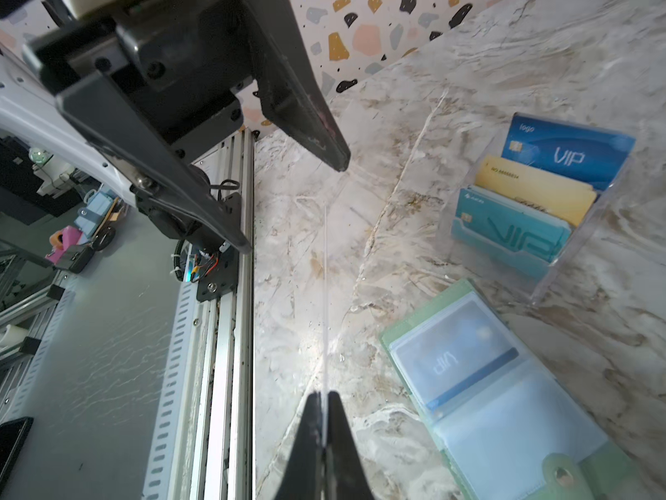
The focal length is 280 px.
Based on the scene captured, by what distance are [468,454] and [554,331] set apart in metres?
0.117

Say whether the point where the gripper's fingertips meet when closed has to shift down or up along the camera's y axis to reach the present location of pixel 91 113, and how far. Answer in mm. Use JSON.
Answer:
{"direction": "up", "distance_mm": 96}

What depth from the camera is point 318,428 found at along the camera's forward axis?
0.248ft

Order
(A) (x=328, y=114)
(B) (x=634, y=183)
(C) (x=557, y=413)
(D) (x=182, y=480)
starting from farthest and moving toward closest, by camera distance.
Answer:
(D) (x=182, y=480) > (B) (x=634, y=183) > (C) (x=557, y=413) > (A) (x=328, y=114)

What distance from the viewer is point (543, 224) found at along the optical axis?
0.233 metres

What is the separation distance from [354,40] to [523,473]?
2.175ft

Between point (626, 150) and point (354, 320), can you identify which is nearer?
point (626, 150)

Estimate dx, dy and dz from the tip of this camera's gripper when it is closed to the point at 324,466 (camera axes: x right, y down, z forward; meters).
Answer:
(0.002, 0.001, -0.025)

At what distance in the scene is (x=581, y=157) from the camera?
242 mm

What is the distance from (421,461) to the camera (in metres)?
0.232

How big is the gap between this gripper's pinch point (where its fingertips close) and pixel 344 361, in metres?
0.210

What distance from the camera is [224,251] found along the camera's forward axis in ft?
1.462

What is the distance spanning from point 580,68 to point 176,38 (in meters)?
0.469

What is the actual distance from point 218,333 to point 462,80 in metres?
0.506

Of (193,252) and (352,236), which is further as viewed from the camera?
(193,252)

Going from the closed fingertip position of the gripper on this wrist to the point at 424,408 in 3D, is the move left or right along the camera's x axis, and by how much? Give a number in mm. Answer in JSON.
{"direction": "right", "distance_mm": 81}

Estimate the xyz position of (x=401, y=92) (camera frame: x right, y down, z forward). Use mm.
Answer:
(117, -254, 485)

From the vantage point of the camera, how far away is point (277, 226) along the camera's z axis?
44.2cm

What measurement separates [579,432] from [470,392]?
6.8 centimetres

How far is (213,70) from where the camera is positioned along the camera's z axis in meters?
0.144

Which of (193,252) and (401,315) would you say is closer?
(401,315)

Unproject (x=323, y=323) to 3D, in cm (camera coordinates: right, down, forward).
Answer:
(-1.2, 8.0, 32.6)

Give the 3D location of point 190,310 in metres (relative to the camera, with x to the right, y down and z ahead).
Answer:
(-0.219, 0.086, 0.422)

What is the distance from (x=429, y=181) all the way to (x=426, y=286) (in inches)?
5.47

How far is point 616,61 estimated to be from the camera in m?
0.347

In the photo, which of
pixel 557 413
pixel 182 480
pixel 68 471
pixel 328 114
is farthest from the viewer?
pixel 68 471

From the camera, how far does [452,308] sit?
27.1 centimetres
